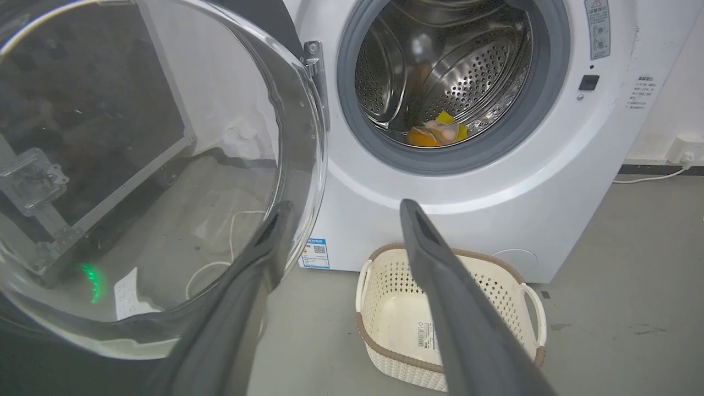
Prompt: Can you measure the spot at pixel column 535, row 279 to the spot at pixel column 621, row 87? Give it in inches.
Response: 17.2 in.

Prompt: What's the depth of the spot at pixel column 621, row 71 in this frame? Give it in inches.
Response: 14.1 in.

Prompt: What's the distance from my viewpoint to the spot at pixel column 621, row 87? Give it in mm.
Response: 362 mm.

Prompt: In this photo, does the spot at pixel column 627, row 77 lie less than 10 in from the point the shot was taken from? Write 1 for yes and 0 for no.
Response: 0

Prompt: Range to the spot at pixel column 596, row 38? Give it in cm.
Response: 34.8 cm.

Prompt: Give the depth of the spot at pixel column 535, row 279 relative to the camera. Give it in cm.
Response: 61.5 cm.

